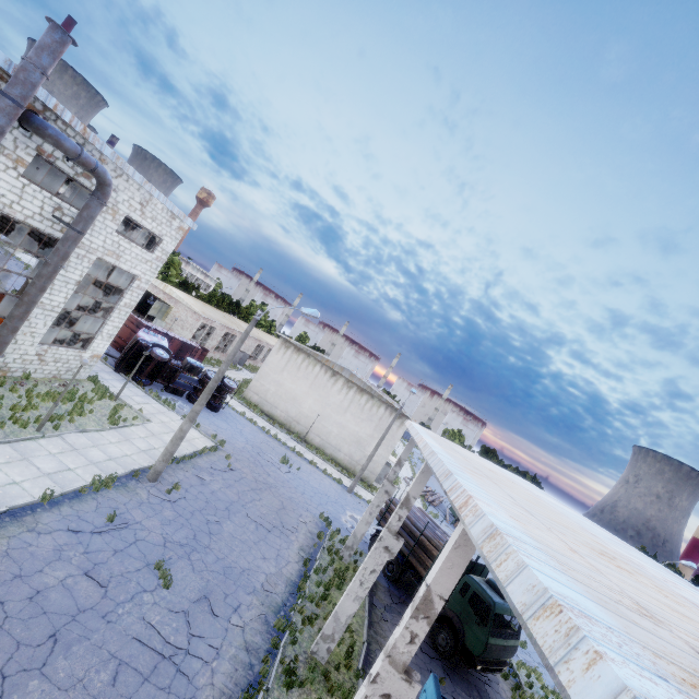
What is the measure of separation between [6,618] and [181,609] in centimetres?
421

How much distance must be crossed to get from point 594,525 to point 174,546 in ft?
48.0

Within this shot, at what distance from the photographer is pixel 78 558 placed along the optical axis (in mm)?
10211

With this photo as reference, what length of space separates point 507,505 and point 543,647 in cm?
409

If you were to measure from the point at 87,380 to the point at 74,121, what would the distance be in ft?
45.7

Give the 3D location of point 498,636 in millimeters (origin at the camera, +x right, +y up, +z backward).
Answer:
(6548, -12593, -15352)

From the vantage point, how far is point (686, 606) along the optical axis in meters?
5.12

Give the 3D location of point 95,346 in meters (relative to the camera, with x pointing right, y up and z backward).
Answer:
(-14.59, 0.16, -20.08)

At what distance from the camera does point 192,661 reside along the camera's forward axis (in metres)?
9.39

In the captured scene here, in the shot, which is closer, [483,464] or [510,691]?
[483,464]

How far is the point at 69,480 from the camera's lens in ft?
42.0

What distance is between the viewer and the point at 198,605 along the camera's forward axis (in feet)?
36.4

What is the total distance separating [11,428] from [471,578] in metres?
20.6

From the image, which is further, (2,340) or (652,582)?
(2,340)

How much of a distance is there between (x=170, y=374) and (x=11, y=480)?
49.7 feet

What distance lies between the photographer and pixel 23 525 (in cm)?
1016

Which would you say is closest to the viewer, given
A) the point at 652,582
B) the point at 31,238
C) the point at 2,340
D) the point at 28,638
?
the point at 652,582

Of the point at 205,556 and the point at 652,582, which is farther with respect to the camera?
the point at 205,556

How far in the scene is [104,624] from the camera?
8.99 meters

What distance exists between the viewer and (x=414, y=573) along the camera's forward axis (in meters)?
18.9

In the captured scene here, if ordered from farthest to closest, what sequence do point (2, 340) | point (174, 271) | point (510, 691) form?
point (174, 271), point (510, 691), point (2, 340)

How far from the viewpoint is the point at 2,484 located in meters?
11.0

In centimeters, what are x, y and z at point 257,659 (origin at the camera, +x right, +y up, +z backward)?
(-280, -939, -1059)
